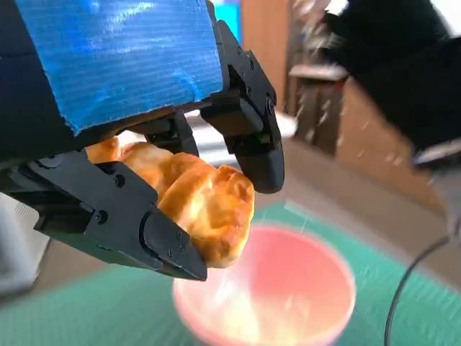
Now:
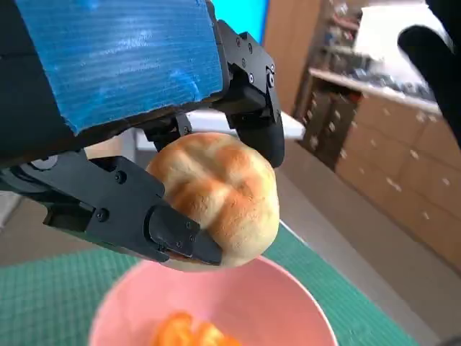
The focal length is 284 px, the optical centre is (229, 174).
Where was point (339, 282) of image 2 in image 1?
[348, 241]
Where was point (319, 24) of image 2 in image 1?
[290, 26]
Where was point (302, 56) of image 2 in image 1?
[280, 58]
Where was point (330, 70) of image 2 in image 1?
[310, 67]
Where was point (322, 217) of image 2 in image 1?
[331, 204]
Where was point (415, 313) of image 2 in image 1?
[438, 274]
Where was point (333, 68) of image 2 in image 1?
[312, 65]
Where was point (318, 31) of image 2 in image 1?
[291, 32]
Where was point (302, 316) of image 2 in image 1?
[318, 259]
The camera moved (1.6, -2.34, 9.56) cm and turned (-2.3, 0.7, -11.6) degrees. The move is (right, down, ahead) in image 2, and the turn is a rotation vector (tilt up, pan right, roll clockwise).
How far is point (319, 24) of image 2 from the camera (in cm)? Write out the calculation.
In image 1: (290, 26)
Lens distortion: small
With the camera's turn undone = (290, 26) rotated by (2.3, -0.7, 11.6) degrees = (318, 27)
Parallax in y = 27 - 24 = 3 px, too small to triangulate
Estimated depth: about 308.8 cm
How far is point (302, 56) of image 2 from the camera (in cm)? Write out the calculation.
In image 1: (280, 58)
Lens distortion: small
With the camera's turn undone = (280, 58) rotated by (2.3, -0.7, 11.6) degrees = (301, 57)
Parallax in x = 301 - 302 = -1 px, too small to triangulate
Estimated depth: about 322.1 cm
